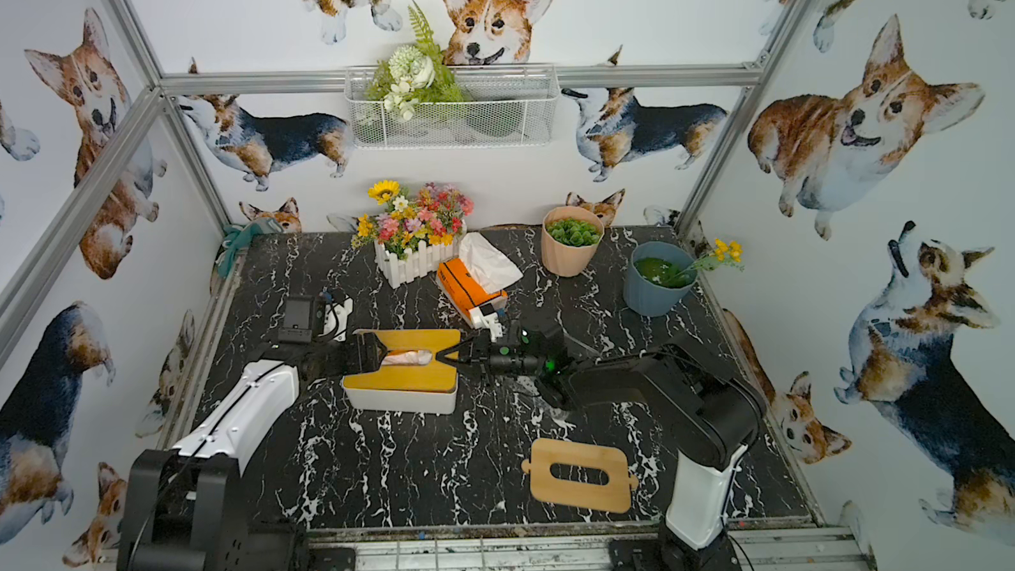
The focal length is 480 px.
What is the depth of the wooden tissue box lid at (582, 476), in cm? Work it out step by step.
Real size ~ 18.7 cm
Endpoints: (529, 471), (636, 482)
Size in pixels = sqrt((636 - 529)**2 + (482 - 471)**2) = 108 px
Distance from the camera = focal length * real size / size in pixels = 480 * 18.7 / 108 = 83.1 cm
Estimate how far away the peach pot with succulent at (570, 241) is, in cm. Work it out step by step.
Real size ~ 12.6 cm
Endpoints: (541, 241), (600, 241)
Size in pixels = 600 - 541 = 59 px
Distance from the camera = focal length * real size / size in pixels = 480 * 12.6 / 59 = 102.5 cm
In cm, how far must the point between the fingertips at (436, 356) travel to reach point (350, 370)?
16.0
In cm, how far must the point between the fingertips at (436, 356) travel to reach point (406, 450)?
18.8
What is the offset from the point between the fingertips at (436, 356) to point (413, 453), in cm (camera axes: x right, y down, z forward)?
-4.2, 18.4, 2.1
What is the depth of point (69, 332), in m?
0.710
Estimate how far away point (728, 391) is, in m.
0.535
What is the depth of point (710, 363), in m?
0.547
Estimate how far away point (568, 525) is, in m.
0.817
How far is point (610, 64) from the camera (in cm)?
95.7
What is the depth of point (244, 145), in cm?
106.6
